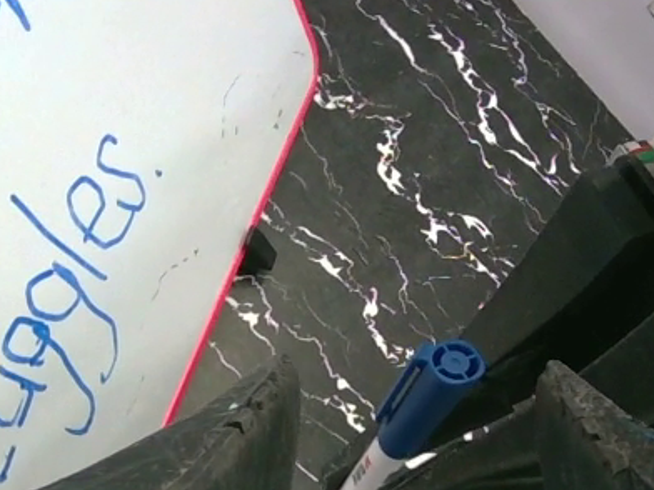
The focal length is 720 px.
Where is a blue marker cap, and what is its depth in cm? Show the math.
Position in the image: (446, 365)
Endpoints: (401, 377), (446, 414)
Apparent size = √((446 − 401)² + (414 − 377)²) = 58 px
Physical size ≈ 1.4 cm
Distance = focal length × physical size / apparent size = 720 × 1.4 / 58 = 17.4 cm
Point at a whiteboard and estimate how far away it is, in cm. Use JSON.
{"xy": [24, 49], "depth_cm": 26.0}
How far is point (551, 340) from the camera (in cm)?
19.3
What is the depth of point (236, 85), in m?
0.398
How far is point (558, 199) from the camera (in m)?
0.596
